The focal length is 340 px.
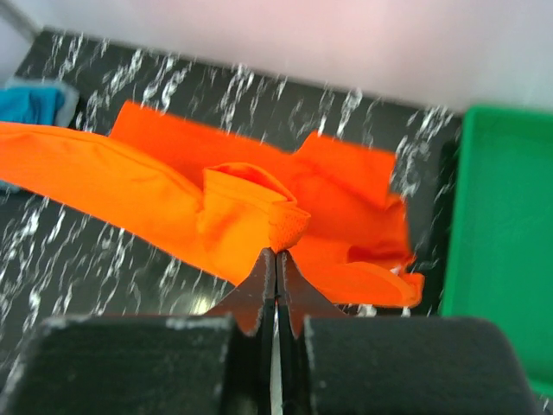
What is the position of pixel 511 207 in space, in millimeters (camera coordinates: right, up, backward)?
(347, 5, -501)

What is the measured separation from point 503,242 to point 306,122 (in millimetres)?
361

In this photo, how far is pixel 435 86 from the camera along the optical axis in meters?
0.526

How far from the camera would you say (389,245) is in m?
0.496

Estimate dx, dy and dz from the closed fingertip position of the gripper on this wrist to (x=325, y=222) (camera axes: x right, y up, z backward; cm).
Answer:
(7.1, 0.2, -36.8)

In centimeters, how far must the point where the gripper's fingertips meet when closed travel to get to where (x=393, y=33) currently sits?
43.9

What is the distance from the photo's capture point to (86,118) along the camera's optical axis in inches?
26.37

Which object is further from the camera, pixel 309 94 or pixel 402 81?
pixel 309 94

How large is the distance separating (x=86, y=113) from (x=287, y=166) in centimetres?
43.3

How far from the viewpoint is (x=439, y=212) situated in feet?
1.699

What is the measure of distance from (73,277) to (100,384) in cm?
64.8

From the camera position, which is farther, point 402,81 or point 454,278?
point 402,81

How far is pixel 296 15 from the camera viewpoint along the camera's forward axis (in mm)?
490

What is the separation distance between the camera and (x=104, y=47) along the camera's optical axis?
0.720 m

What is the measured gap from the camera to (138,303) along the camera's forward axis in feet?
1.788

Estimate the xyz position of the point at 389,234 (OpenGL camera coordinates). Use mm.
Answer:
(162, -35, -502)

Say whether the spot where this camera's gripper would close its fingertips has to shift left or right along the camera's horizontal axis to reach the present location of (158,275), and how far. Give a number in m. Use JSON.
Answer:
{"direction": "left", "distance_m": 0.197}

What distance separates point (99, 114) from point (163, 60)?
0.169 m

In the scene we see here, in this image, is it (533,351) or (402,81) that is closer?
(533,351)

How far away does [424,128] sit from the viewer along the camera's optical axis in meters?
0.561

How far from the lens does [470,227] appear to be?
0.501 meters

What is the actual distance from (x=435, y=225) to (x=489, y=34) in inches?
10.29

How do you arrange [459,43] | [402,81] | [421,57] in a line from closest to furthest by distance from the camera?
[459,43] < [421,57] < [402,81]

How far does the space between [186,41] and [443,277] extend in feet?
2.002

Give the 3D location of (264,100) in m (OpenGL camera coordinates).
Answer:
(-0.028, 0.203, -0.622)

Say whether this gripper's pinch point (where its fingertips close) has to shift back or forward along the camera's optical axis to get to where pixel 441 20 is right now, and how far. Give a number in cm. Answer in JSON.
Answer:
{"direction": "forward", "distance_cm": 26.9}

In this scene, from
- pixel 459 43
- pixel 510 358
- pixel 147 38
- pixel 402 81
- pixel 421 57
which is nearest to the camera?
pixel 510 358
